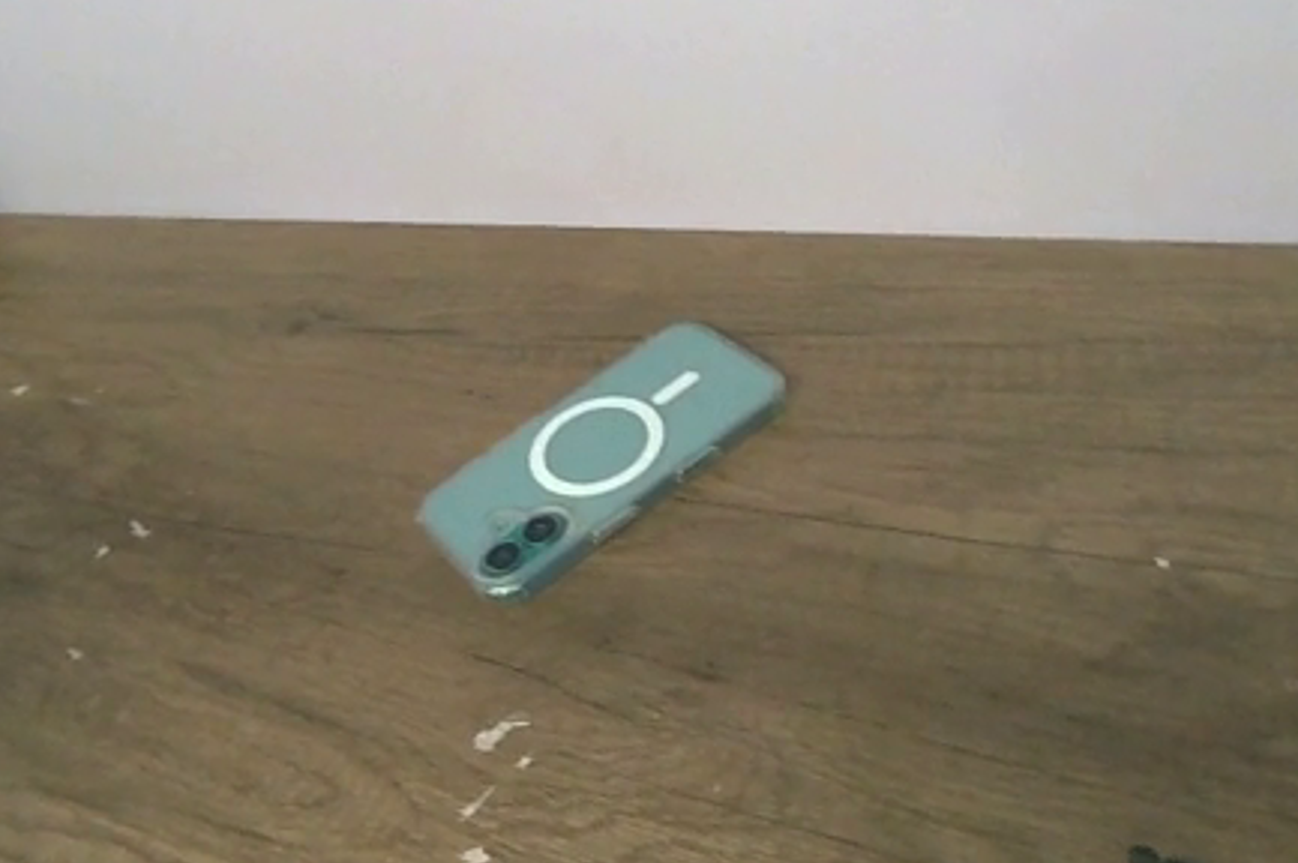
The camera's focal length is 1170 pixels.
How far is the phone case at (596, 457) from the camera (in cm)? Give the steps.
True span ≈ 15.0 cm
Edge pixels: (453, 565), (741, 350)
Apparent span = sqrt((741 - 453)^2 + (565 - 350)^2) = 359 px
Distance = focal length * true span / apparent span = 1170 * 15.0 / 359 = 48.9 cm
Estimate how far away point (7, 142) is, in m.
0.798
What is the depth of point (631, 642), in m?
0.416
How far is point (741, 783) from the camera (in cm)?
36.6
